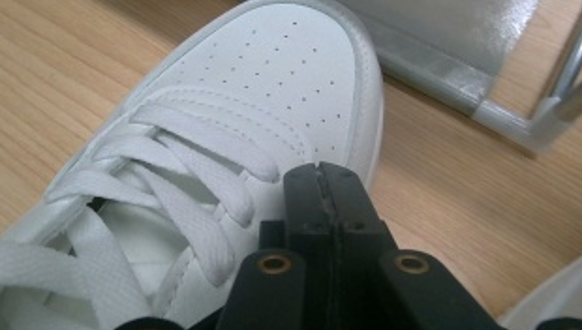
Depth estimate for the point at (x=14, y=102), please. Report lengths in inches. A rough figure will do. Just the number. 8
Depth estimate for the point at (x=74, y=38), please. Report lengths in inches. A rough figure will do. Just the number. 9
Depth estimate for the point at (x=374, y=297), please. Report lengths in inches. A rough figure will do. Just the number. 3
Depth estimate for the point at (x=168, y=8), please. Report lengths in inches. A rough figure will do. Just the number. 9
